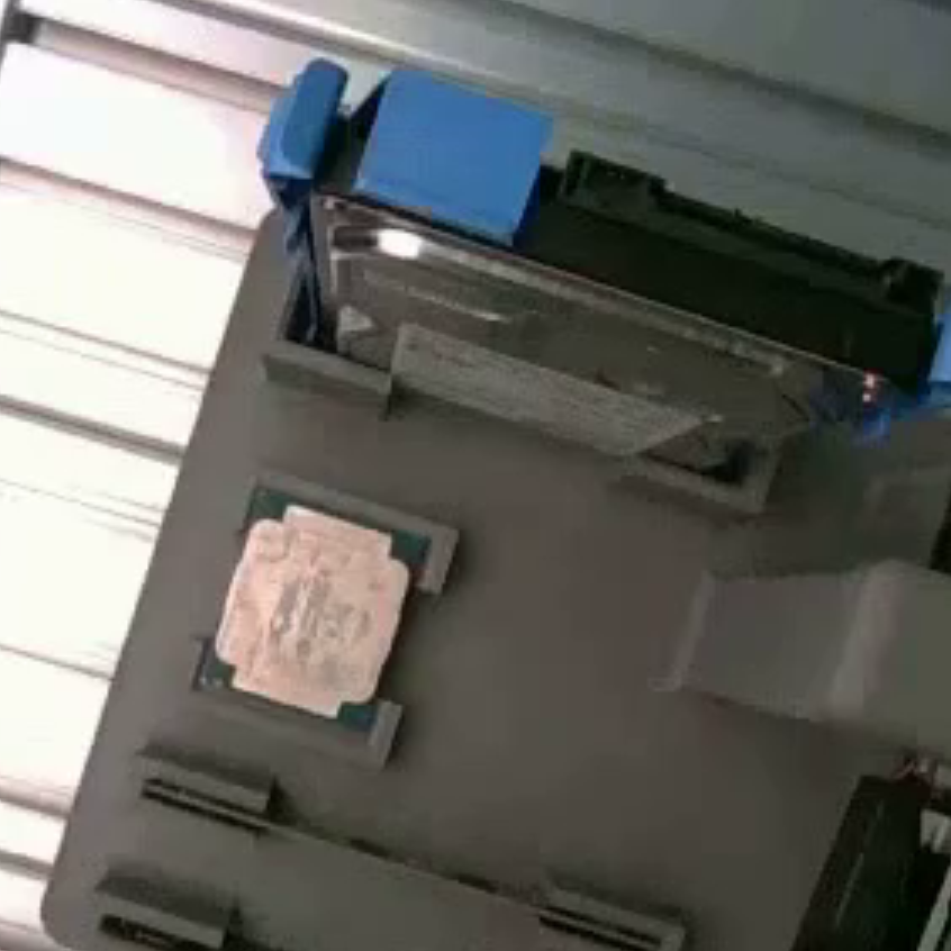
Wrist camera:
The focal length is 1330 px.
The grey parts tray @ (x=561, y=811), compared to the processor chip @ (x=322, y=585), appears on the right side in the image.
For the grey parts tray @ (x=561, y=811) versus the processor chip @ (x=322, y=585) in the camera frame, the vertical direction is down.
